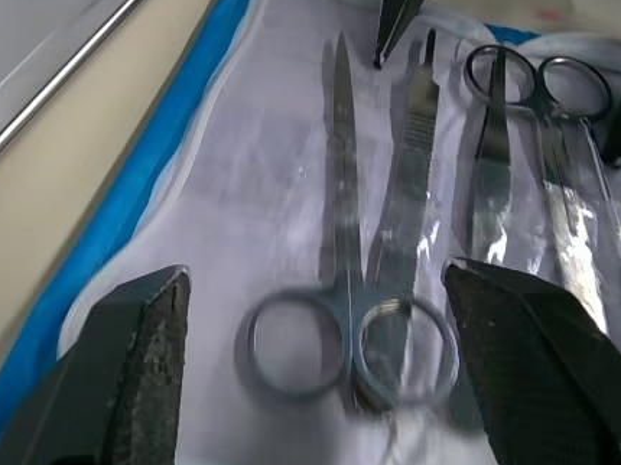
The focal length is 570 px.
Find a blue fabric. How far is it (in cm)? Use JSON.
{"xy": [111, 227], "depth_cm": 14.1}
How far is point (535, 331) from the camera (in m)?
0.07
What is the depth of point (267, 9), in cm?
19.1
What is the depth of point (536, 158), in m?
0.16
